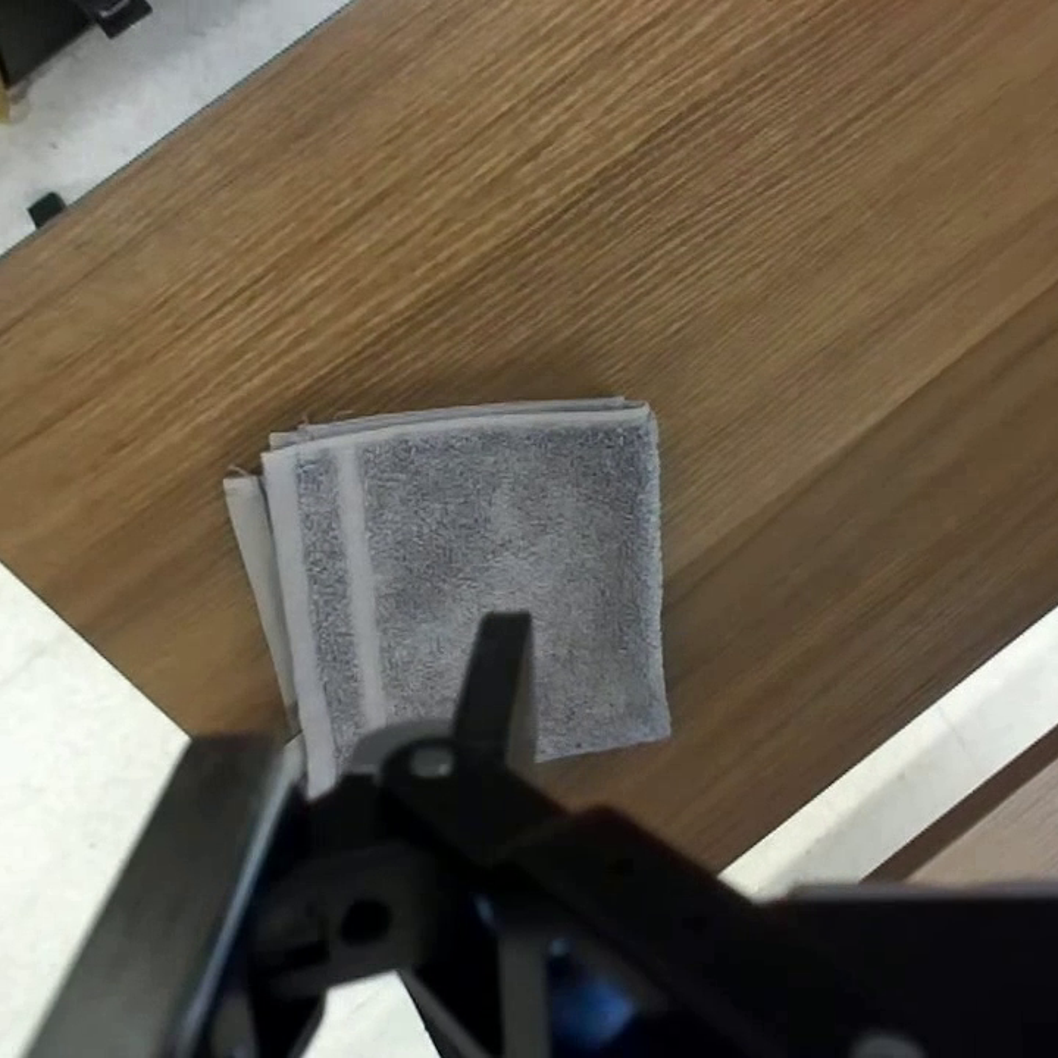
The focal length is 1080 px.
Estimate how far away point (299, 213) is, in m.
0.416
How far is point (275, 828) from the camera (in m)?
0.102
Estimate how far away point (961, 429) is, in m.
0.529
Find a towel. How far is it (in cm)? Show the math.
Pixel: (498, 542)
Edges: (283, 613), (661, 561)
Size in pixels = √((661 - 283)² + (613 - 561)²) = 382 px
True size ≈ 16.2 cm
Distance = focal length × true size / size in pixels = 1080 × 16.2 / 382 = 45.8 cm
